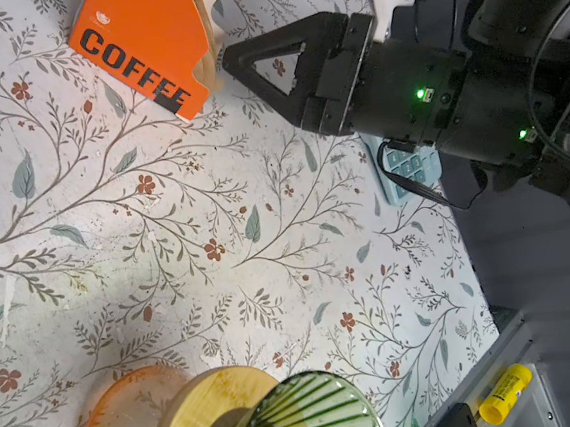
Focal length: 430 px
Query: the depth at pixel (54, 160) in mm? No need to be exact.
Result: I'd say 279 mm.
Query: What's the range from the camera to pixel (484, 4) in mm? No need to be exact.
Result: It's 287 mm away.
Query: If you measured from the camera, how much farther would pixel (458, 368) be than pixel (42, 155) in mm? No need to be exact.
Result: Pixel (458, 368) sits 276 mm further back.
Query: Does the gap between the lens and pixel (50, 291) exceed 500 mm? Answer yes or no.
Result: no
Query: Work out whether pixel (299, 268) or pixel (105, 373) is the more distant one.
Result: It's pixel (299, 268).
Query: how far is pixel (105, 373) from pixel (54, 160) in real life
Measure in mm. No need to be exact.
Result: About 143 mm, straight-line.
